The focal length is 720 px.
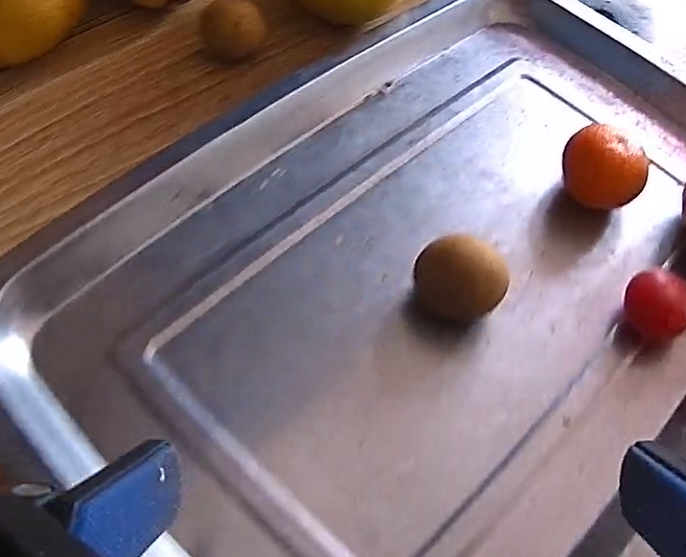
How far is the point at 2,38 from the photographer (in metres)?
0.26

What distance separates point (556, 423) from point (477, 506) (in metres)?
0.04

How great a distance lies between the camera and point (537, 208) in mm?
258

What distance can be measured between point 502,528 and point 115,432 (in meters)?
0.12

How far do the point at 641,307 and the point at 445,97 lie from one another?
0.398ft

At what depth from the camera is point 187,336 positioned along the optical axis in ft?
0.71

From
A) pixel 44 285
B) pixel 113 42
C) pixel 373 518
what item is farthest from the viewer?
pixel 113 42

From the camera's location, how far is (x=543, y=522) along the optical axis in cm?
19.2

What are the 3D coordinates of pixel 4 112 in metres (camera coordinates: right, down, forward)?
(-0.143, -0.069, 0.271)

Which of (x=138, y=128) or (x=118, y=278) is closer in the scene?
(x=118, y=278)

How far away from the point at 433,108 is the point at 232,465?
0.16 meters

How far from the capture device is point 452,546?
18.7cm

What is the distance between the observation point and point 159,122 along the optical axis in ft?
0.89

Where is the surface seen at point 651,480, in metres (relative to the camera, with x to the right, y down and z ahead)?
(0.056, 0.037, 0.118)

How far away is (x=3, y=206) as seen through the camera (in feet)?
0.80

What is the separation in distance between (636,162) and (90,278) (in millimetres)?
194

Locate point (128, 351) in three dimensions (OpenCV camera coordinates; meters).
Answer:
(-0.066, 0.023, 0.213)

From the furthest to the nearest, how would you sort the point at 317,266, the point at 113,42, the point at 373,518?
the point at 113,42 → the point at 317,266 → the point at 373,518

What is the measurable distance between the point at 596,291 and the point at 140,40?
22.0cm

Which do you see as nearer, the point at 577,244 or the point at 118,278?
the point at 118,278

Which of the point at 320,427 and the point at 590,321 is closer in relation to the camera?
the point at 320,427

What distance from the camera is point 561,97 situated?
0.962 ft

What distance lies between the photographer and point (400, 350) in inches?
8.71
